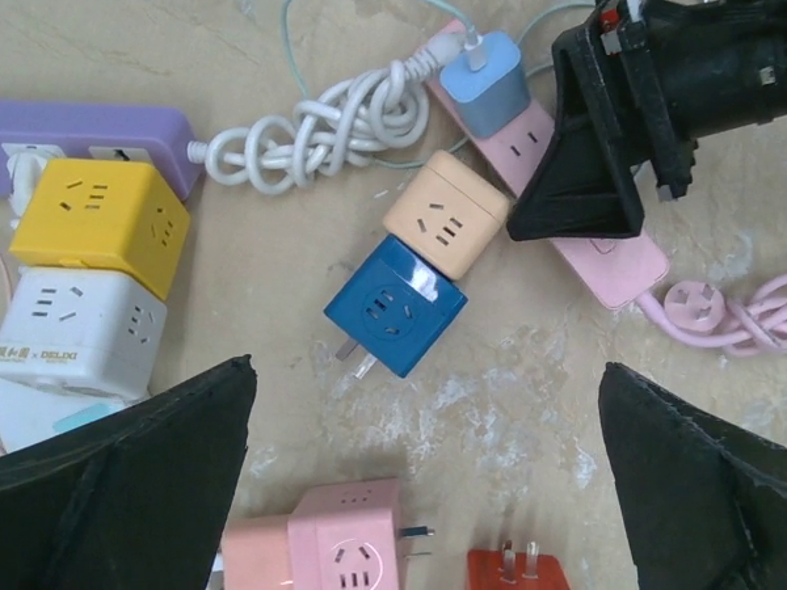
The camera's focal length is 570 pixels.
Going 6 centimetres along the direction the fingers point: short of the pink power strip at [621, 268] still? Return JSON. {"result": true}
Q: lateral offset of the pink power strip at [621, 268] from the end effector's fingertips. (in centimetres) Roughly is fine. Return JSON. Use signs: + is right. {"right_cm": 10}
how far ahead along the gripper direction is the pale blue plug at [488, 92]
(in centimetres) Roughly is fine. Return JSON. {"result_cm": 19}
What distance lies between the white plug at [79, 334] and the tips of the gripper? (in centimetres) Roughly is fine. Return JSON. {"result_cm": 23}
